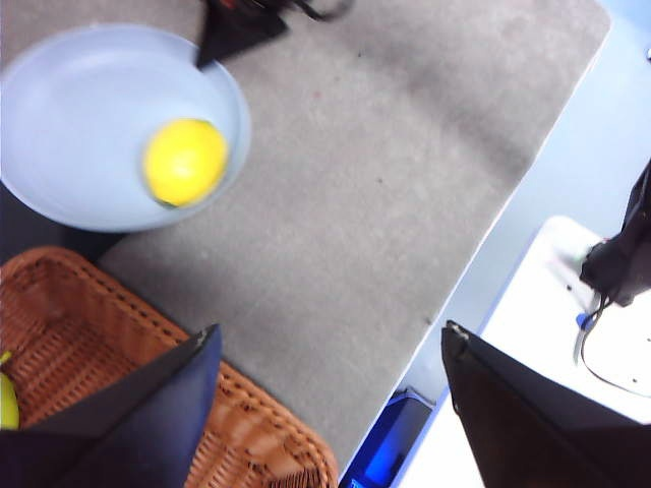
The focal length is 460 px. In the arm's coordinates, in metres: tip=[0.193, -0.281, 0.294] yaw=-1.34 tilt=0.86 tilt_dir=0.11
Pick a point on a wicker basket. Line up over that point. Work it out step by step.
Wicker basket: pixel (93, 347)
Going straight down, the gripper lands at: (291, 430)
Gap right in the image ≈ -0.162 m
Gap up in the image ≈ 0.068 m
Image right, in the arm's axes = (cos(yaw), sin(yaw)) = (cos(-1.34), sin(-1.34)) = (0.229, -0.973)
Image up, in the arm's axes = (-sin(yaw), cos(yaw)) = (0.973, 0.229)
Move = gap right * image right + gap up * image up = -0.162 * (0.229, -0.973) + 0.068 * (0.973, 0.229) = (0.029, 0.173) m
New position = tip + move = (0.193, -0.281) + (0.029, 0.173) = (0.222, -0.108) m
Length of the move = sqrt(0.029^2 + 0.173^2) = 0.175 m
Lined up before moving (within 0.02 m)? 0.175 >= 0.02, so no
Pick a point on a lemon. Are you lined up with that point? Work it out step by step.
Lemon: pixel (184, 162)
Going straight down, the gripper lands at: (291, 430)
Gap right in the image ≈ -0.104 m
Gap up in the image ≈ 0.225 m
Image right, in the arm's axes = (cos(yaw), sin(yaw)) = (cos(-1.34), sin(-1.34)) = (0.229, -0.973)
Image up, in the arm's axes = (-sin(yaw), cos(yaw)) = (0.973, 0.229)
Move = gap right * image right + gap up * image up = -0.104 * (0.229, -0.973) + 0.225 * (0.973, 0.229) = (0.195, 0.153) m
New position = tip + move = (0.193, -0.281) + (0.195, 0.153) = (0.388, -0.128) m
Length of the move = sqrt(0.195^2 + 0.153^2) = 0.248 m
Lined up (within 0.02 m)? 0.248 >= 0.02, so no
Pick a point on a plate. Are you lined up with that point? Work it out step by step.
Plate: pixel (82, 113)
Going straight down, the gripper lands at: (291, 430)
Gap right in the image ≈ -0.219 m
Gap up in the image ≈ 0.300 m
Image right, in the arm's axes = (cos(yaw), sin(yaw)) = (cos(-1.34), sin(-1.34)) = (0.229, -0.973)
Image up, in the arm's axes = (-sin(yaw), cos(yaw)) = (0.973, 0.229)
Move = gap right * image right + gap up * image up = -0.219 * (0.229, -0.973) + 0.300 * (0.973, 0.229) = (0.242, 0.282) m
New position = tip + move = (0.193, -0.281) + (0.242, 0.282) = (0.435, 0.001) m
Length of the move = sqrt(0.242^2 + 0.282^2) = 0.372 m
Lined up (within 0.02 m)? 0.372 >= 0.02, so no
